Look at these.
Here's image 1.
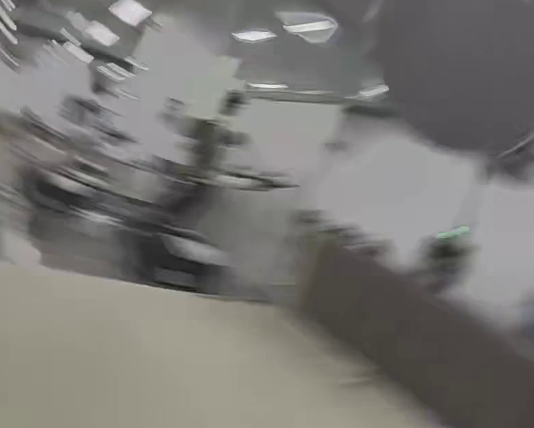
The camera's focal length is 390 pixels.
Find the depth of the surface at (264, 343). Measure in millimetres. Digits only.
1062

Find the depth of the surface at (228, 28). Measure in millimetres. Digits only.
6397

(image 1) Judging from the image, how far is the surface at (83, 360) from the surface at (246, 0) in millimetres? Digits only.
7065

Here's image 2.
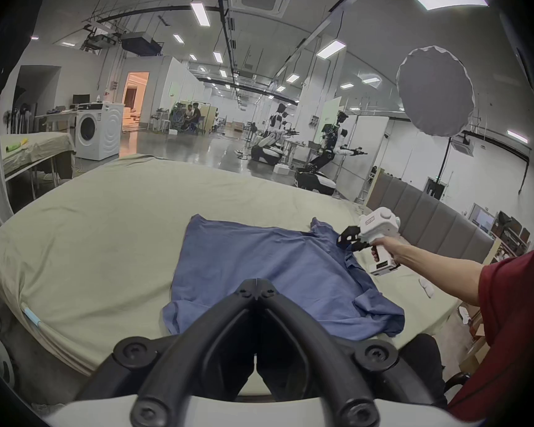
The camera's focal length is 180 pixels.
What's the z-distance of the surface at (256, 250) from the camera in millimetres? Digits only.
489

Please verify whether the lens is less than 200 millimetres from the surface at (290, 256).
nope

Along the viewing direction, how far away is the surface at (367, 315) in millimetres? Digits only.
356

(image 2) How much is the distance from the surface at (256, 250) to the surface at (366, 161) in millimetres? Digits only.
3129

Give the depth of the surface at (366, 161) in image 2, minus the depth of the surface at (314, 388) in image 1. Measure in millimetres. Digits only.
1929

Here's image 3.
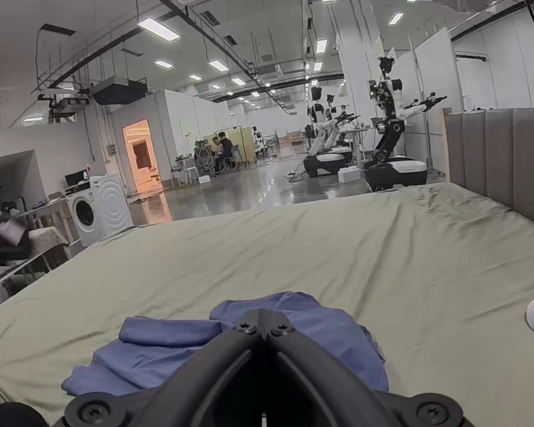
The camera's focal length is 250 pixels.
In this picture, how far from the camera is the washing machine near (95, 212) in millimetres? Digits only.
2514

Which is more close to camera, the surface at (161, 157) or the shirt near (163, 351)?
shirt near (163, 351)

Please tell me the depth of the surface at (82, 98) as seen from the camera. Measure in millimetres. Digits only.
5555

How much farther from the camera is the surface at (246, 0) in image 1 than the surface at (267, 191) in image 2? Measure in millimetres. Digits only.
5414

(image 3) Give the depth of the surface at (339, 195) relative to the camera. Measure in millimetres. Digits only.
2845

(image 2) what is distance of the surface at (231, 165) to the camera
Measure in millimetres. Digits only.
3254

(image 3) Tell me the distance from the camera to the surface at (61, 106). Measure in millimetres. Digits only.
5105

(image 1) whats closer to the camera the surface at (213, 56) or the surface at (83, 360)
surface at (83, 360)

